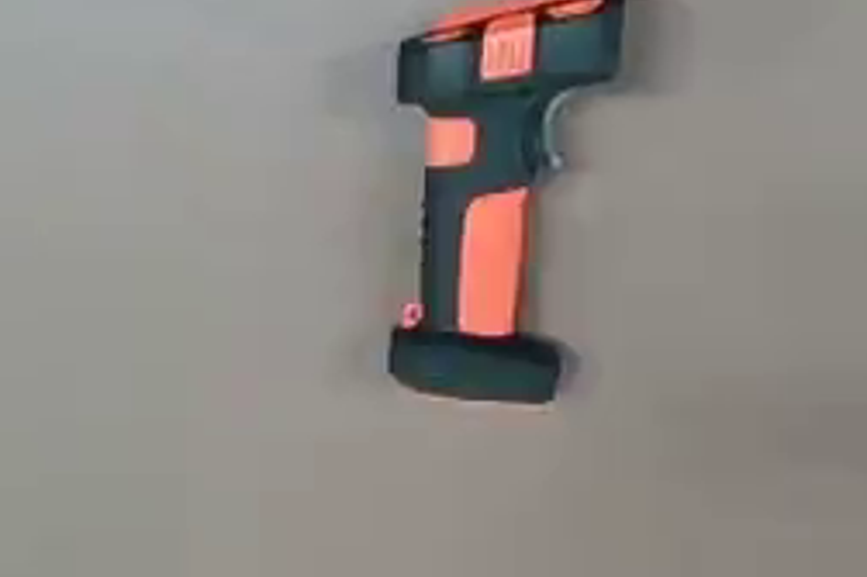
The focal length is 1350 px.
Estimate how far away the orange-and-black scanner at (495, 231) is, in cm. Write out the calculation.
Actual size ≈ 18.5 cm
Edges: (482, 400), (515, 1)
Apparent size = √((515 - 482)² + (400 - 1)²) = 400 px
Depth = focal length · actual size / apparent size = 1350 · 18.5 / 400 = 62.4 cm
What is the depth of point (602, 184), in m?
0.631
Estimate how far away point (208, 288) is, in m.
0.646
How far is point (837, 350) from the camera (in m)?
0.636
